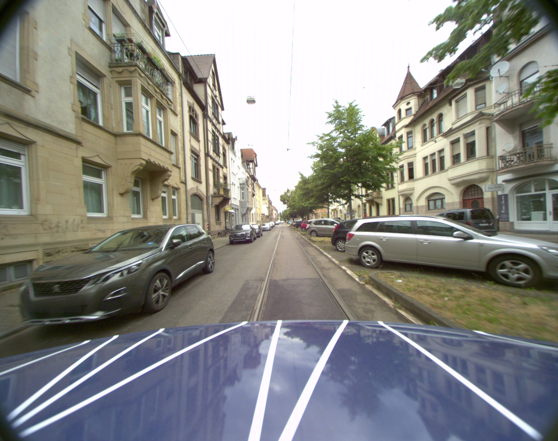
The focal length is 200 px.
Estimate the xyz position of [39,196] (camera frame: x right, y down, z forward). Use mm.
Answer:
(-6855, -740, 5582)

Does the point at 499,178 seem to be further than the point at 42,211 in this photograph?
Yes

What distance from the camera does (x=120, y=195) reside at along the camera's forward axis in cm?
816

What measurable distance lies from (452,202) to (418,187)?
14.7 feet

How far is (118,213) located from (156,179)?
2.66 metres

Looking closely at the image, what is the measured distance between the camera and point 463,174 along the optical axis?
15402 millimetres

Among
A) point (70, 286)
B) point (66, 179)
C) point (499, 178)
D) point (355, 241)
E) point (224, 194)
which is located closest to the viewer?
point (70, 286)

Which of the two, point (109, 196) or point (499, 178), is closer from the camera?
point (109, 196)

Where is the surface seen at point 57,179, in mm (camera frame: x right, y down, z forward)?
(-6872, -1345, 6059)

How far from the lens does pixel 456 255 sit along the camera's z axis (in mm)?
4273

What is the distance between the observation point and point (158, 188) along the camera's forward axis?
33.5ft

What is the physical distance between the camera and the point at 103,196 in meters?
7.80

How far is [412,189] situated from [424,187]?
1.58 m

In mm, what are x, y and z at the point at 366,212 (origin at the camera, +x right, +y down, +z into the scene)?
(15976, -1937, 36450)

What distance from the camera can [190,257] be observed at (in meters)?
5.00

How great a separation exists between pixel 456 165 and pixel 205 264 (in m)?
20.3

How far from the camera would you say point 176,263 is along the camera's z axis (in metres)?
4.34

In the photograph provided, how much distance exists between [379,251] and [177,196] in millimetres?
12593

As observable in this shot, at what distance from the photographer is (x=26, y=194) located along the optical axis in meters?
5.41

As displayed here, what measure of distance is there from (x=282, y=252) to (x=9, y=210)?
363 inches

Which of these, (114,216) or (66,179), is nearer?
(66,179)

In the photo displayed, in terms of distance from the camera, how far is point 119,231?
8.26 metres

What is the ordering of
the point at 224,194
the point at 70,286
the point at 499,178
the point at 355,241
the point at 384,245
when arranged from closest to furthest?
the point at 70,286, the point at 384,245, the point at 355,241, the point at 499,178, the point at 224,194
